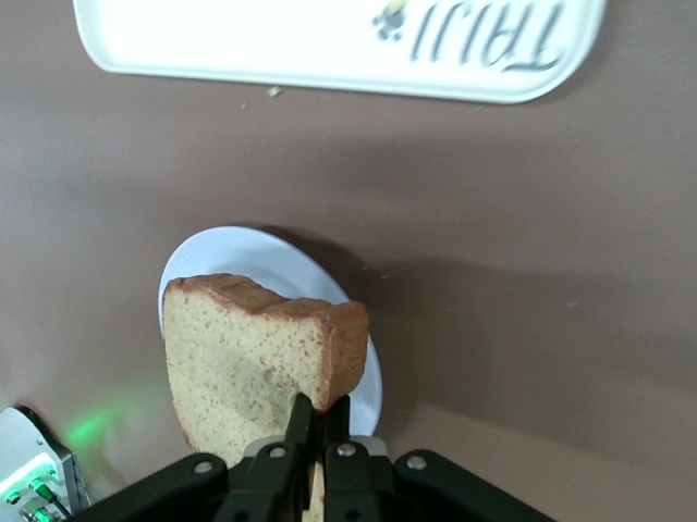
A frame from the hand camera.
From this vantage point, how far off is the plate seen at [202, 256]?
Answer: 33.5 centimeters
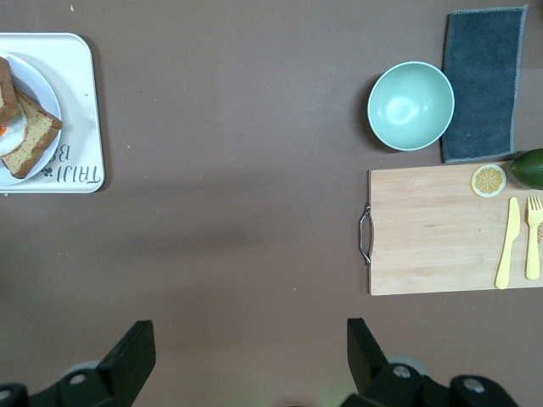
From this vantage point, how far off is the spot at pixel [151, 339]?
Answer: 14.6 centimeters
